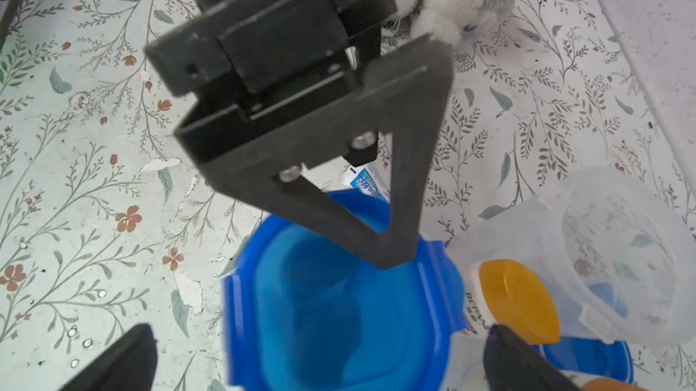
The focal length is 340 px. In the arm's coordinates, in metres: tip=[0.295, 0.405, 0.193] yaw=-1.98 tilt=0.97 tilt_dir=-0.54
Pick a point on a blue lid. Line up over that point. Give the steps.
Blue lid: pixel (339, 360)
Going straight down, the gripper lands at: (305, 346)
Gap right in the picture ≈ 0.013 m
Gap up in the picture ≈ -0.004 m
Picture right, in the arm's axes = (cos(yaw), sin(yaw)) = (cos(-1.98), sin(-1.98)) = (-0.398, -0.917)
Picture up, in the arm's axes = (-sin(yaw), cos(yaw)) = (0.917, -0.398)
Move = gap right · picture right + gap up · picture up = 0.013 · (-0.398, -0.917) + (-0.004) · (0.917, -0.398) = (-0.009, -0.010) m
Target = tip + move = (0.295, 0.405) + (-0.009, -0.010) = (0.286, 0.395) m
Distance to move = √((-0.009)² + (-0.010)²) = 0.013 m
Lined up before the move (within 0.02 m)? 0.013 < 0.02, so yes
